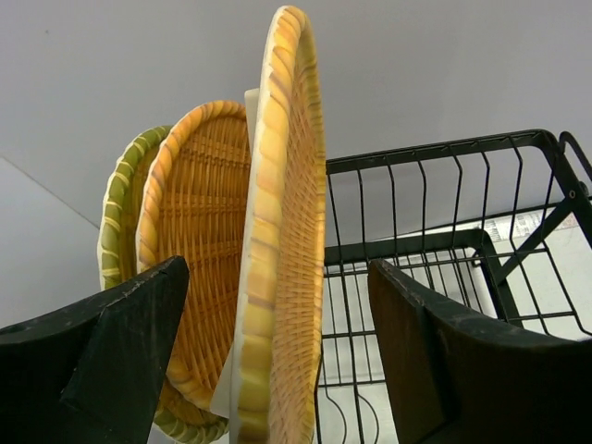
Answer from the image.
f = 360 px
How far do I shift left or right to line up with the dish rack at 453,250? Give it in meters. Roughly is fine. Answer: right by 0.19 meters
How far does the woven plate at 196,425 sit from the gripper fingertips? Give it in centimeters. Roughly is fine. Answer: 8 centimeters
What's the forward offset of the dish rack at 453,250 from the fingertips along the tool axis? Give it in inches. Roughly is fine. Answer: 6 inches
